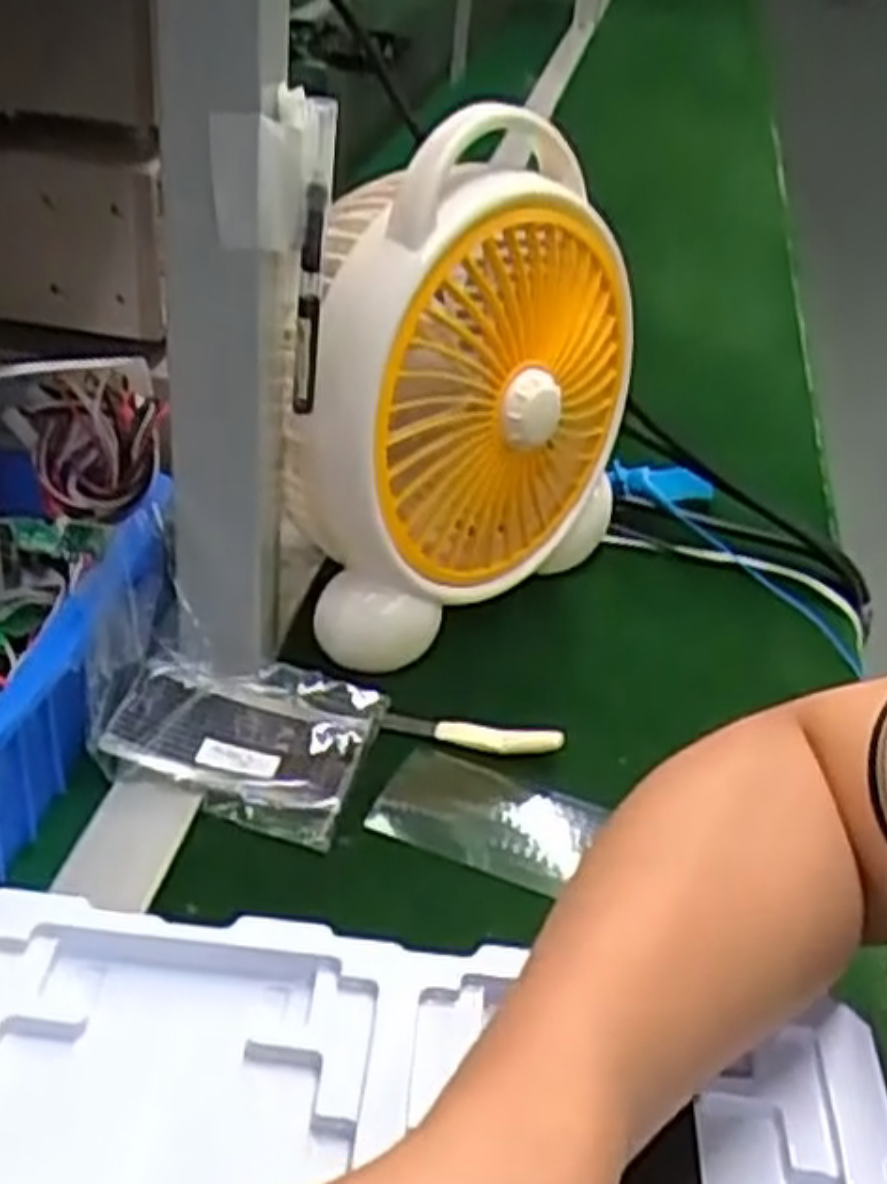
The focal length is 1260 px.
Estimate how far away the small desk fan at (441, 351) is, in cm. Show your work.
Edges: (491, 100), (402, 669)
True size ~ 28.9 cm
Size in pixels = sqrt((491 - 402)**2 + (669 - 100)**2) = 576 px
Depth = focal length * true size / size in pixels = 1260 * 28.9 / 576 = 63.2 cm
